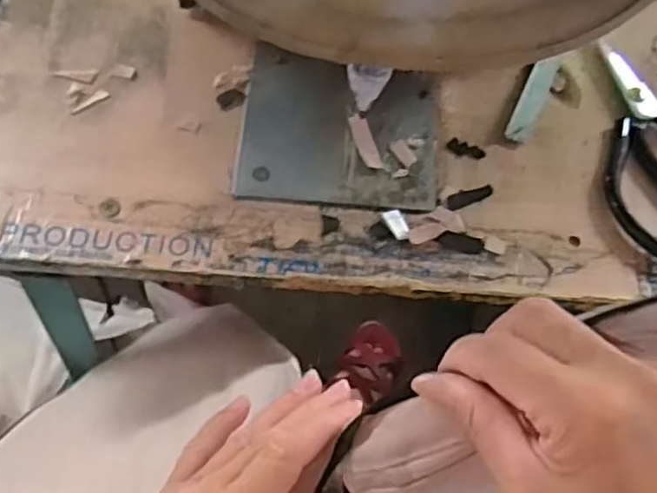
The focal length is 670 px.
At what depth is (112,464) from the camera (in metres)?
0.418

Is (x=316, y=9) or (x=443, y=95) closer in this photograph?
(x=316, y=9)

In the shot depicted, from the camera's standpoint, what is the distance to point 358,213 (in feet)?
1.304

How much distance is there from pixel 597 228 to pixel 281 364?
0.203 m

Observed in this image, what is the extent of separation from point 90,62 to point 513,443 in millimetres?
348

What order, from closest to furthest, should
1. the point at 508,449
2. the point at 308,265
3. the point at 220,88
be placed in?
the point at 508,449 → the point at 308,265 → the point at 220,88

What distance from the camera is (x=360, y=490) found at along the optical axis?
314 millimetres

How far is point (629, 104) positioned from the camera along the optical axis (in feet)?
1.442

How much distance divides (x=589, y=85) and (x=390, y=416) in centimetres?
27.9

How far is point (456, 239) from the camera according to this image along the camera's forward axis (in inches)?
15.48

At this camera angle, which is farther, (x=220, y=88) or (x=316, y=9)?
(x=220, y=88)

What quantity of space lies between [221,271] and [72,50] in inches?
7.48

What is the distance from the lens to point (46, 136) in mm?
408

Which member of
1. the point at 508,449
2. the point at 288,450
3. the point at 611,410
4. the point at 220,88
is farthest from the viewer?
the point at 220,88

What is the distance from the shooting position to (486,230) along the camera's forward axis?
0.398m

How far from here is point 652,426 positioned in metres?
0.223

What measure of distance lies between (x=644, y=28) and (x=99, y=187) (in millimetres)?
383

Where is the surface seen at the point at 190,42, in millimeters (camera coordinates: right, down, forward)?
(-92, -136, 447)

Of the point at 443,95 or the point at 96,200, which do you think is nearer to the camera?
the point at 96,200

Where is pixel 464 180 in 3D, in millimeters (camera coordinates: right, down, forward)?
(83, -40, 412)

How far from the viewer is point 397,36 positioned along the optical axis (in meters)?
0.226

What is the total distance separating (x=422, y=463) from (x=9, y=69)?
35.1 centimetres

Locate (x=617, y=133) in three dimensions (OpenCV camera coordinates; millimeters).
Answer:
(182, -72, 430)
